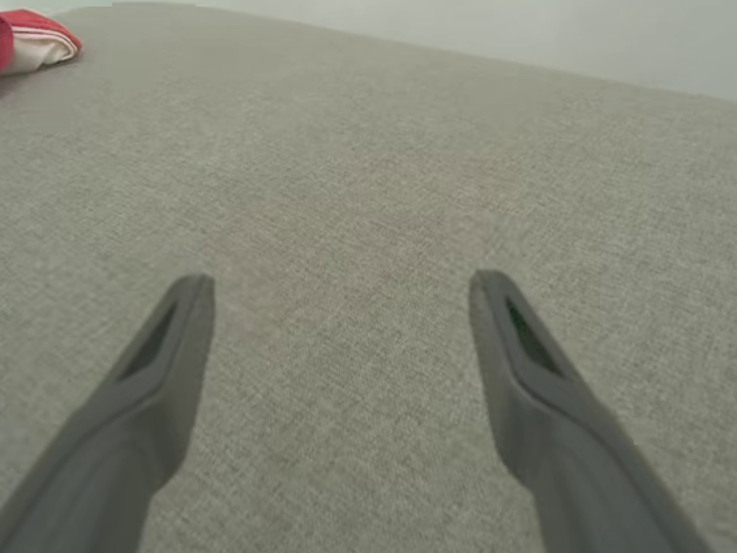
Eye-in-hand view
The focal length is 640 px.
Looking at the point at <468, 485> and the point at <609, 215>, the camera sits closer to the point at <468, 485>.
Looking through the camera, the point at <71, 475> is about 7.1 centimetres away.
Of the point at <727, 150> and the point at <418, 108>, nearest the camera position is the point at <727, 150>.
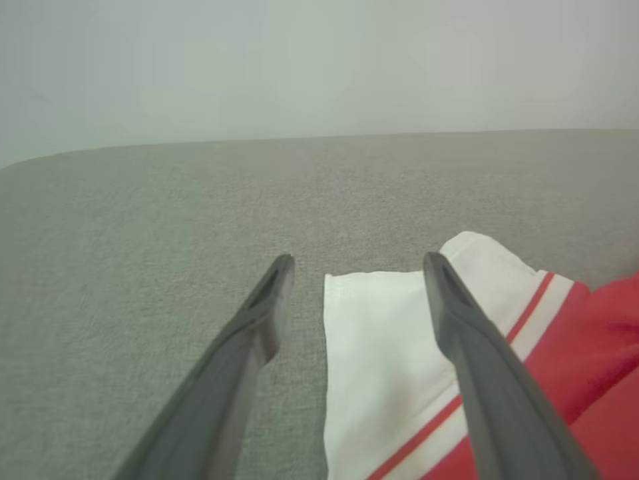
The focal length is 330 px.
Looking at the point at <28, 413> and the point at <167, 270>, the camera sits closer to the point at <28, 413>.
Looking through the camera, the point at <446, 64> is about 48.1 centimetres away.
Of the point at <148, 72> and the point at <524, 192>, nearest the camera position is the point at <524, 192>.
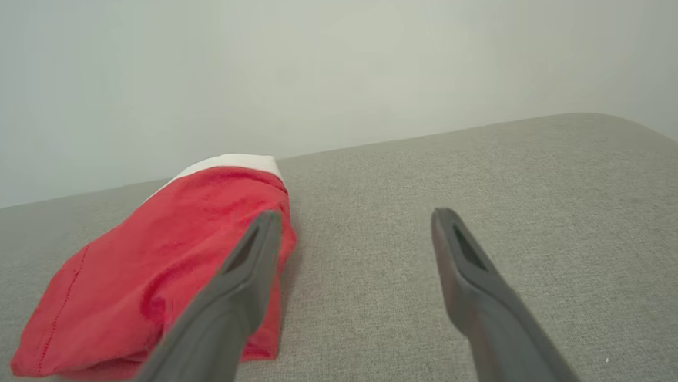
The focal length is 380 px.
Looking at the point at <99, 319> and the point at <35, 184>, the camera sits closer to the point at <99, 319>.
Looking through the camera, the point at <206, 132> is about 66.9 centimetres away.
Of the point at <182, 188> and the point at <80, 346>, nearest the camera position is the point at <80, 346>.
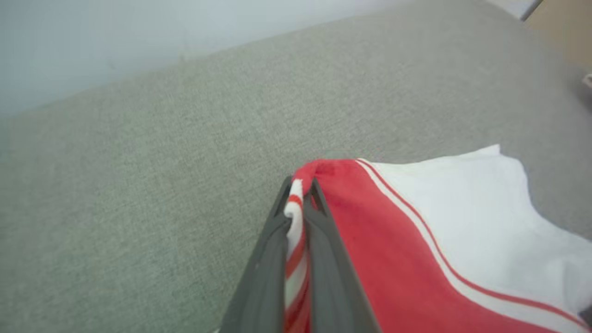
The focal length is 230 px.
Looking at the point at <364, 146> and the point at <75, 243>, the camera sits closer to the point at <75, 243>.
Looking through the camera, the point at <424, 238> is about 13.3 centimetres away.
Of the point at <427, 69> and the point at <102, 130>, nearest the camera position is the point at <102, 130>.
